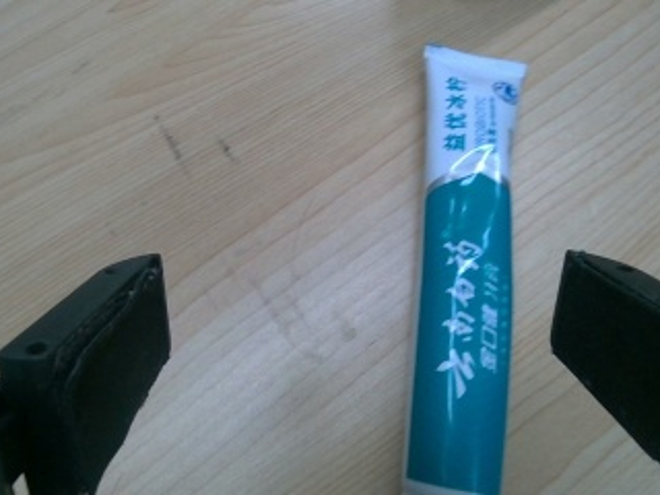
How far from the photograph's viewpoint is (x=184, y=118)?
214mm

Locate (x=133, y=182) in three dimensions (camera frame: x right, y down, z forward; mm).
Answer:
(-92, -30, 204)

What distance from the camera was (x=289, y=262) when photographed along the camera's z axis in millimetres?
186

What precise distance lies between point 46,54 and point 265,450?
233mm

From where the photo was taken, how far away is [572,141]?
19.5cm

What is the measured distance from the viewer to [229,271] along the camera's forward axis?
0.612ft

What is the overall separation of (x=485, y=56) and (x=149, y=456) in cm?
22.5

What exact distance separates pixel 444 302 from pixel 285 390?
0.068 m

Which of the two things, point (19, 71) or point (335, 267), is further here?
point (19, 71)

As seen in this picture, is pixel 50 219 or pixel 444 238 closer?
pixel 444 238

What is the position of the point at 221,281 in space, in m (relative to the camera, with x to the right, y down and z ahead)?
(-0.045, 0.014, 0.185)

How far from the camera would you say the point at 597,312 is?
0.281 feet

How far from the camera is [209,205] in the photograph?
0.198 meters

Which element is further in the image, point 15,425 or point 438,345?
point 438,345

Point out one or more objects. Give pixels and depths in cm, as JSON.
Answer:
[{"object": "toothpaste tube", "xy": [465, 279], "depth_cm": 15.4}]

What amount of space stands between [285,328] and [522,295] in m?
0.093

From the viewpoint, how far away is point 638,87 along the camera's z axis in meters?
0.202

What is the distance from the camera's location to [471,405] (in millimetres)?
138
